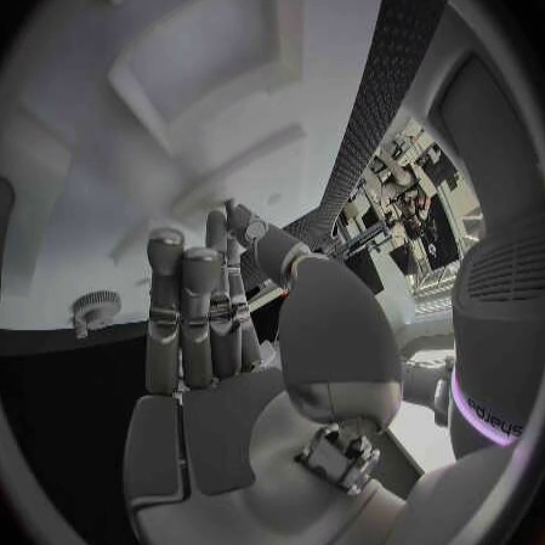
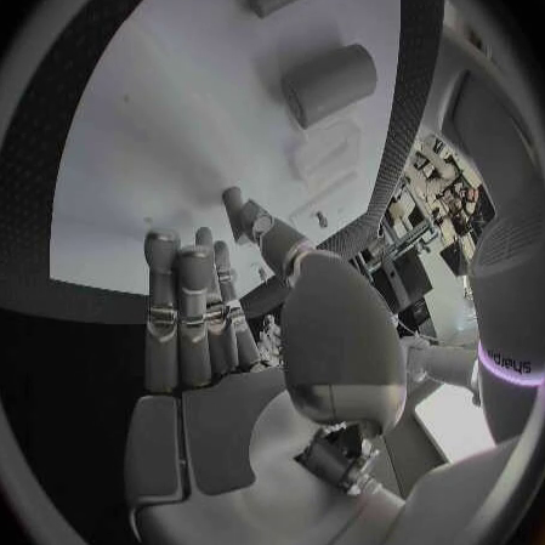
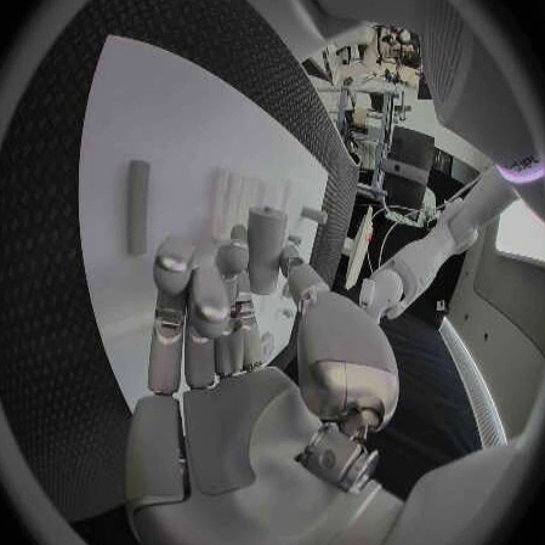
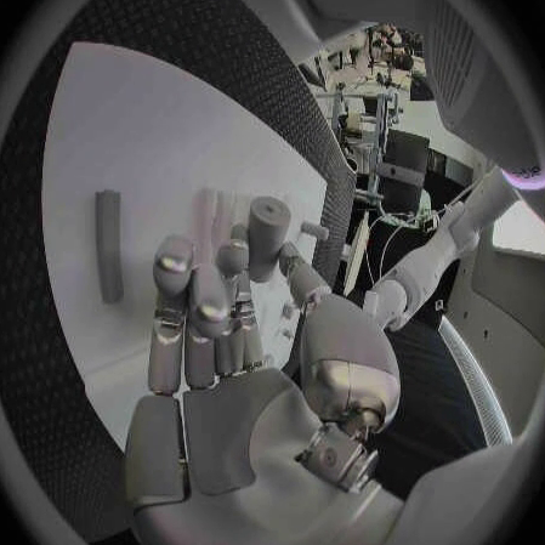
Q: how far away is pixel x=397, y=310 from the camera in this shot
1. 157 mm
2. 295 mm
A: 2
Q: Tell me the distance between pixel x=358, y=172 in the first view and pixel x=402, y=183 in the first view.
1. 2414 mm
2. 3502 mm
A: 1
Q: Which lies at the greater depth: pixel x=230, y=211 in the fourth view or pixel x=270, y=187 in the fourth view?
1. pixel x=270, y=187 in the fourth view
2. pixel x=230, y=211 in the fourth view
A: 1
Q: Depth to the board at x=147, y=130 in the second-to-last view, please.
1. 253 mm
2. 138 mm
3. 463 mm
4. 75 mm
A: 4
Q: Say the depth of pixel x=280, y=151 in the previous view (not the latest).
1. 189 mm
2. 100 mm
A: 1
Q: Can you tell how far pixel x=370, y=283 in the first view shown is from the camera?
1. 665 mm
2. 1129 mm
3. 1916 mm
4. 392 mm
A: 2
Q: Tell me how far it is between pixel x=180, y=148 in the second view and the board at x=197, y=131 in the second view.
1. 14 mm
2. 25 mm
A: 1
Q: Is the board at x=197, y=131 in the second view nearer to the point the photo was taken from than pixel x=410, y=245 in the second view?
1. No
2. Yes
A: 2
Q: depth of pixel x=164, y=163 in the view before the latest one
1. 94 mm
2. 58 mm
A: 1
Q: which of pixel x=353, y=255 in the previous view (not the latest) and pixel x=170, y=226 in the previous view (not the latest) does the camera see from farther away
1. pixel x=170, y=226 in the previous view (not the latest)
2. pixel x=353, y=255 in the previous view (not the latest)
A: 2
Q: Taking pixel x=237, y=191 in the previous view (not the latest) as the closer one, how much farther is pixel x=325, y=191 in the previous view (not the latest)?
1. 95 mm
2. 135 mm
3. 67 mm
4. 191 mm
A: 4
